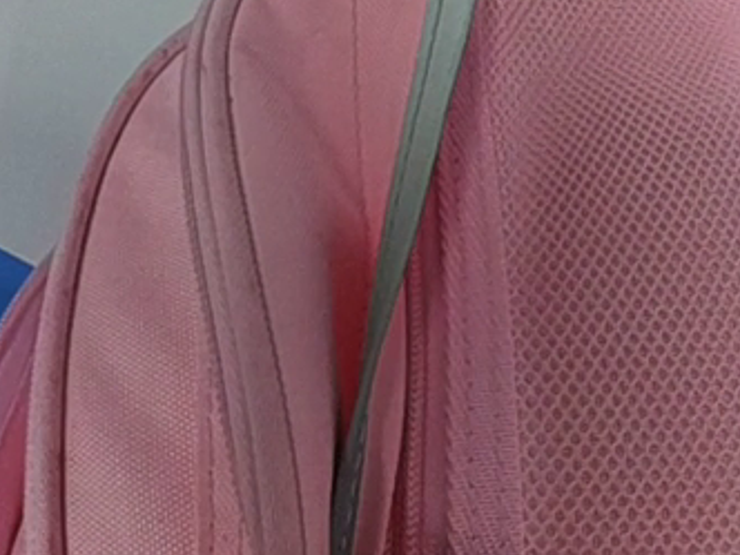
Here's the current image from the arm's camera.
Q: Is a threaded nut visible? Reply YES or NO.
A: NO.
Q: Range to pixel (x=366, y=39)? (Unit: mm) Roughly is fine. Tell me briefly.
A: The depth is 144 mm.
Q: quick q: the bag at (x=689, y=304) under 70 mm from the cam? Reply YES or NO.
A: NO.
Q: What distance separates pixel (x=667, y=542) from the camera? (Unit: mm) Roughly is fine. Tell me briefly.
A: I'd estimate 143 mm.
